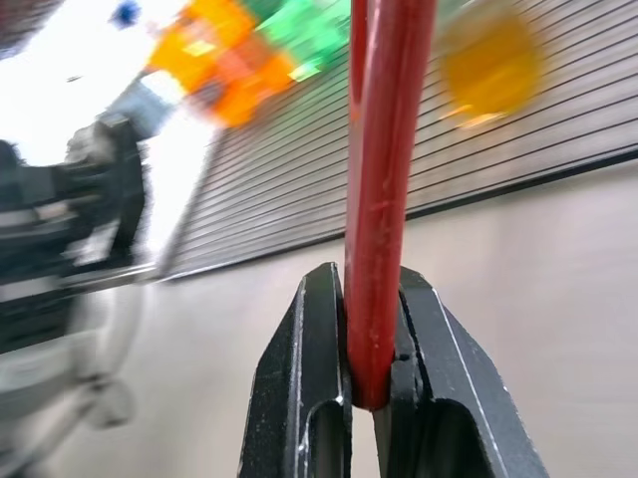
Q: distance from camera to point (394,452)? Reply in plain English.
A: Somewhere near 2.4 inches.
Q: depth of point (20,260)
Reply in plain English.
A: About 6.7 inches from the camera.
Q: Are the camera and the red bottle opener at pixel (385,179) separated by more than 4 inches?
A: No.
Q: which one closer to camera, point (236,265) or point (22,248)? Reply in plain English.
A: I'd say point (22,248).
Q: Point (383,158) vs point (78,253): is the first one nearer the camera?
A: Yes.
Q: How far is the red bottle opener at pixel (385,179) from point (25,222)? Reply in plain English.
A: Close to 7.3 inches.
Q: the depth at point (25,222)? Reply in plain English.
A: Somewhere near 6.9 inches.
